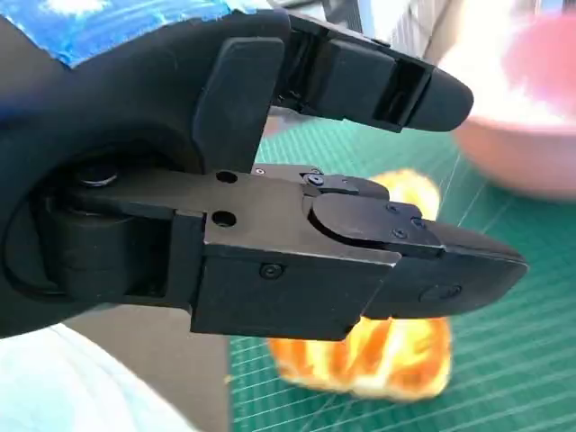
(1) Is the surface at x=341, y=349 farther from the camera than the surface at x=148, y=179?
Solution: Yes.
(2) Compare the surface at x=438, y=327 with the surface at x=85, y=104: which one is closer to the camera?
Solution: The surface at x=85, y=104.
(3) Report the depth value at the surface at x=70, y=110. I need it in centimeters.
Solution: About 5 cm.
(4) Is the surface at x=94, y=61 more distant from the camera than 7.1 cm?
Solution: No.
